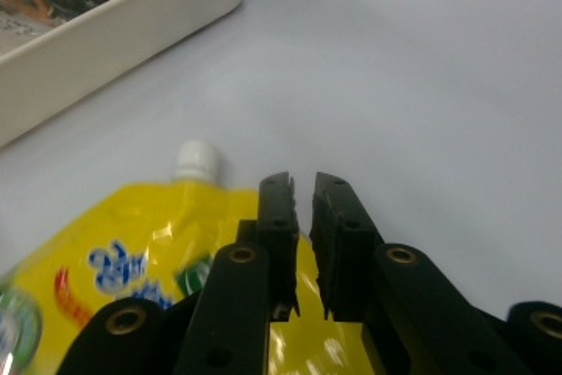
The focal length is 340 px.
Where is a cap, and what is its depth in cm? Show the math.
Pixel: (195, 160)
Edge pixels: (177, 158), (223, 164)
Apparent span = √((223 - 177)² + (164 - 158)²) = 46 px
True span ≈ 2.3 cm
Distance from the camera = focal length · true span / apparent span = 340 · 2.3 / 46 = 17.0 cm
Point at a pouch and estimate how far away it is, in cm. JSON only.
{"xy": [139, 258], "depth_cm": 13.6}
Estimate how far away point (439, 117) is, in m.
0.183
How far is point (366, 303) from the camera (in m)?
0.076
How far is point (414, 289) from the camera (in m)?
0.060
